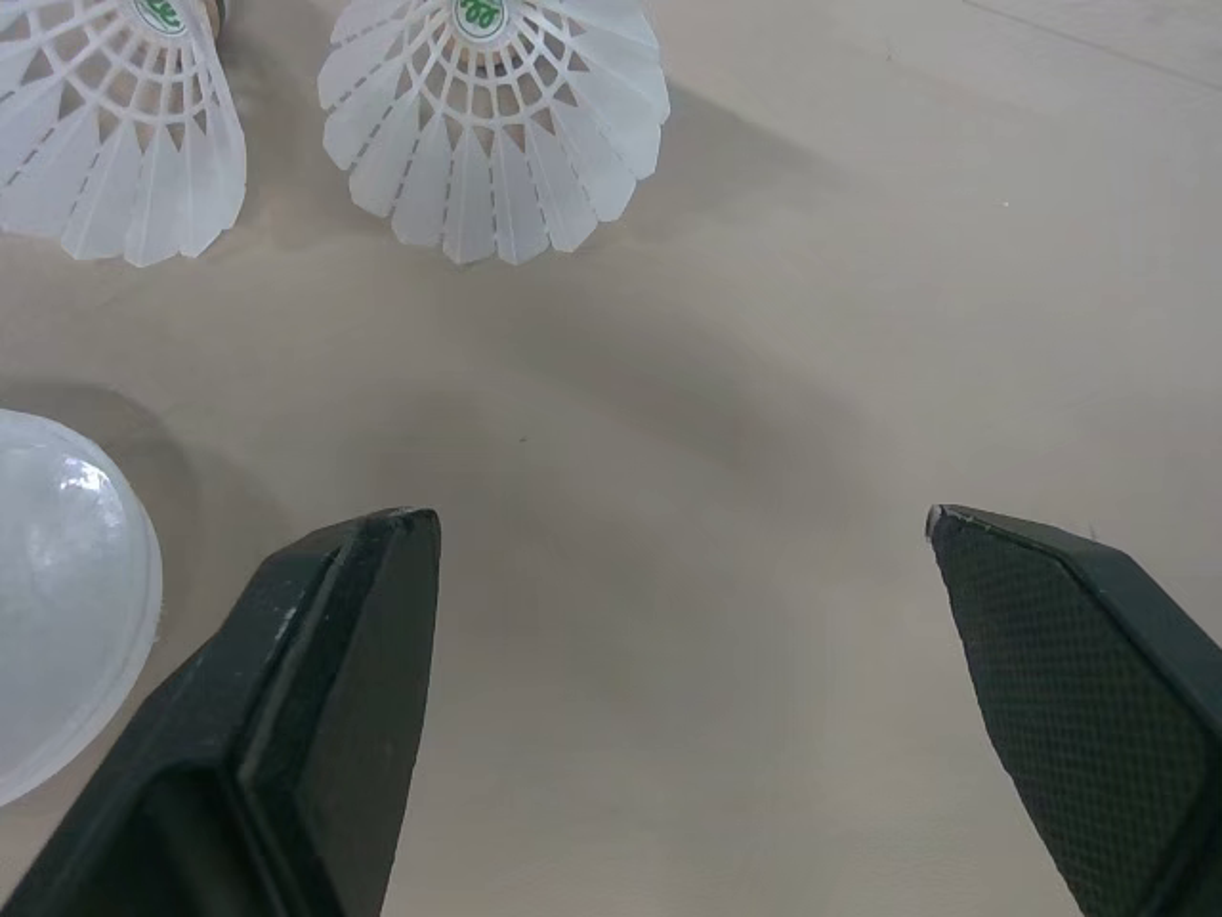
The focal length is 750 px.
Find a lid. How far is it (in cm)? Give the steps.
Position in the image: (60, 595)
Edges: (81, 436), (81, 751)
Span in pixels = 751 - 436 = 315 px
Physical span ≈ 4.6 cm
Distance = focal length * physical span / span in pixels = 750 * 4.6 / 315 = 11.0 cm
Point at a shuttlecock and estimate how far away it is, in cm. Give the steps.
Position in the image: (493, 115)
Edges: (323, 131), (661, 131)
Span in pixels = 661 - 323 = 338 px
Physical span ≈ 6.9 cm
Distance = focal length * physical span / span in pixels = 750 * 6.9 / 338 = 15.3 cm
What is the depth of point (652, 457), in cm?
13.3
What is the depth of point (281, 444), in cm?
12.6
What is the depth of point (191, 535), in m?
0.119
